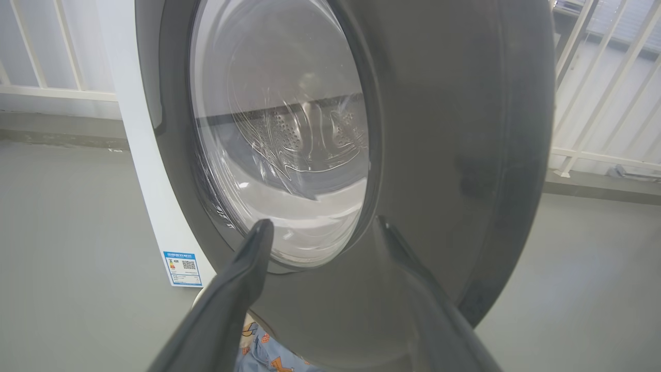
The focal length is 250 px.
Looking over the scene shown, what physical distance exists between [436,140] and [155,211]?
1.701ft

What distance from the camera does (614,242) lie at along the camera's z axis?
100.5cm

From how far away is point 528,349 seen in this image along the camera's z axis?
563 mm

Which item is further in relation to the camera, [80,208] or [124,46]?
[80,208]

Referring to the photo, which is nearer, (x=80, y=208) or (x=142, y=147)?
(x=142, y=147)

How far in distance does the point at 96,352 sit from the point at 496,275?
0.672 meters

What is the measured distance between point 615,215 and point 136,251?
2046mm

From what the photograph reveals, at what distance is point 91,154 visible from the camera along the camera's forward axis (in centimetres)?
105.8

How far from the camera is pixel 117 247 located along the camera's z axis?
26.11 inches

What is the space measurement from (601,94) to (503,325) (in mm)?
1316

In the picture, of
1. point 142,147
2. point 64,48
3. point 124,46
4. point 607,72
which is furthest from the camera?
point 607,72

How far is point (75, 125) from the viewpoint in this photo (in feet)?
3.484

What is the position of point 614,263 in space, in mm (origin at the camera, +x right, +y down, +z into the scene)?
(1043, 303, 879)

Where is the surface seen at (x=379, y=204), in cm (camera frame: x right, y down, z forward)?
(2.9, 1.4, 15.2)

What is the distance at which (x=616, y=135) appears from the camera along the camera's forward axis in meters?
1.273

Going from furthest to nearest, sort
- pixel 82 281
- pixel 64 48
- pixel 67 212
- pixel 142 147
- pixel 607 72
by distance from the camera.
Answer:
1. pixel 607 72
2. pixel 64 48
3. pixel 67 212
4. pixel 82 281
5. pixel 142 147

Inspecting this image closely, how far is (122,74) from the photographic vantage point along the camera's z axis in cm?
34.8

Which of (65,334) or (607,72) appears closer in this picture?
(65,334)

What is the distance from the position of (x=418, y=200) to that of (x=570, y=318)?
86.9cm

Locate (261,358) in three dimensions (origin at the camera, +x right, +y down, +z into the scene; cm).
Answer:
(-11.8, 30.5, 43.0)

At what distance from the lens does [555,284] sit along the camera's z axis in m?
0.756

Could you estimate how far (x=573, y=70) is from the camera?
3.716 ft

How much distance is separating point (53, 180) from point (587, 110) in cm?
233.5
